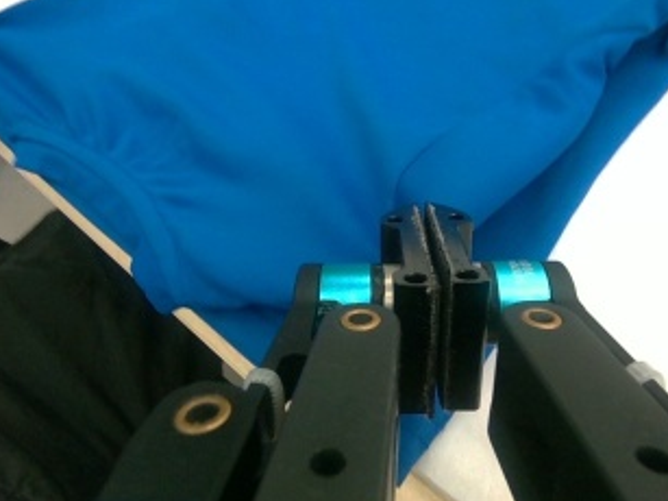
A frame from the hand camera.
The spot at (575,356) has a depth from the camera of 6 centimeters.
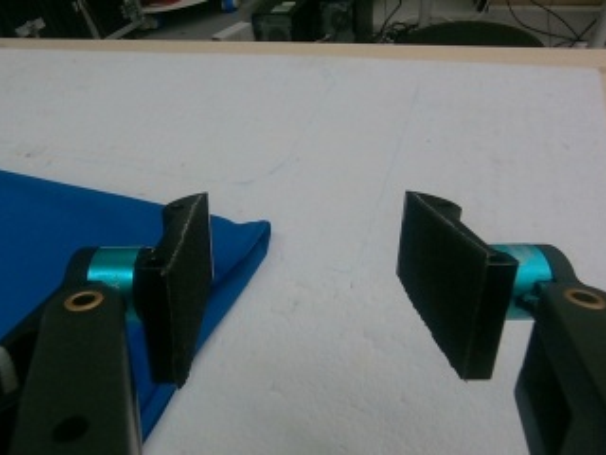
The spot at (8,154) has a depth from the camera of 34 centimeters.
